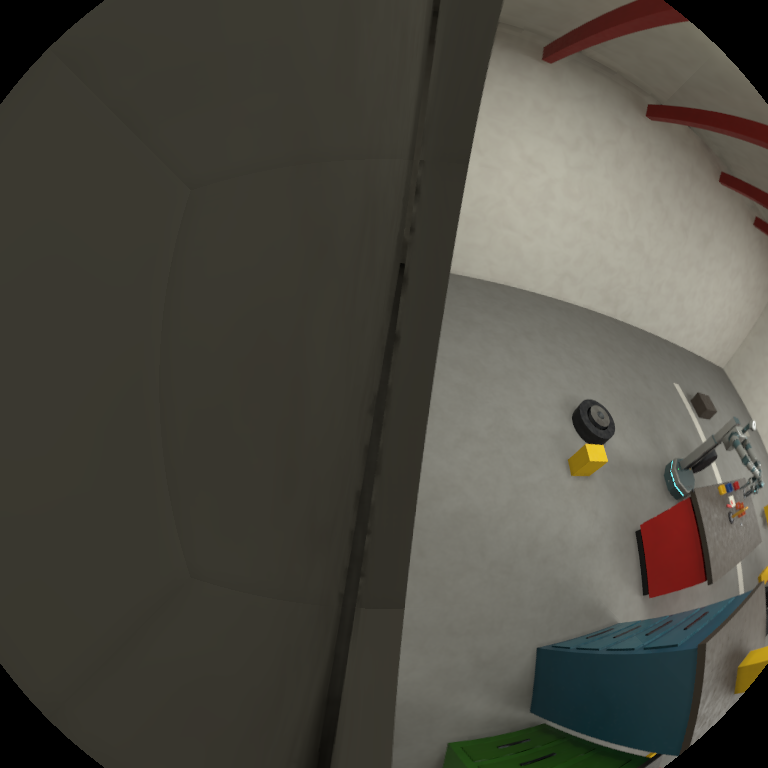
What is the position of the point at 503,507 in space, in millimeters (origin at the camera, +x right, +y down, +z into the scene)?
(1072, 1108, 2252)

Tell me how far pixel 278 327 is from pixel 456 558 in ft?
7.678

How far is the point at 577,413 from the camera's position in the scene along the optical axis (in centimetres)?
289.1

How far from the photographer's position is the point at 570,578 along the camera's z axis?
1.758m

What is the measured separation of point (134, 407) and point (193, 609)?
13.2 centimetres

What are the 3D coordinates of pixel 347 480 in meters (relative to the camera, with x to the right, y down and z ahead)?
(-0.135, 0.356, 1.009)

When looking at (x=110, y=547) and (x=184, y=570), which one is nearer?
(x=110, y=547)

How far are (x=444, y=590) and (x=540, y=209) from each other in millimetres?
5598

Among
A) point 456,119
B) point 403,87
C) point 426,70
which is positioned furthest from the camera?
point 426,70

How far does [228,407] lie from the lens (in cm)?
16.1

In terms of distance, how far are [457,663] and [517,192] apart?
609.1cm

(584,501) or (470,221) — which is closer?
(584,501)

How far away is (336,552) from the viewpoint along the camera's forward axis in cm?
90.9

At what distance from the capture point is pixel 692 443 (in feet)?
9.185

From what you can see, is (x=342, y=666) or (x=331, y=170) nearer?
(x=331, y=170)

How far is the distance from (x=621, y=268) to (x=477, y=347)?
422.9 centimetres

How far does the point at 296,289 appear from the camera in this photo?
24.9 centimetres

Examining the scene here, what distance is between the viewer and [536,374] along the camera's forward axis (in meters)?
3.452

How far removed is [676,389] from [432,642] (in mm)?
6352

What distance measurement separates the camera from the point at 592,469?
2347mm

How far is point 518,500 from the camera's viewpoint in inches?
90.47

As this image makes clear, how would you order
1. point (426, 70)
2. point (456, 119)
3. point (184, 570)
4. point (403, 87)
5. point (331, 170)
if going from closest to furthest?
point (456, 119), point (184, 570), point (331, 170), point (403, 87), point (426, 70)

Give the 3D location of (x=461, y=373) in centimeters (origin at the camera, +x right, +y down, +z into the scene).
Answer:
(92.4, -12.5, 332.5)
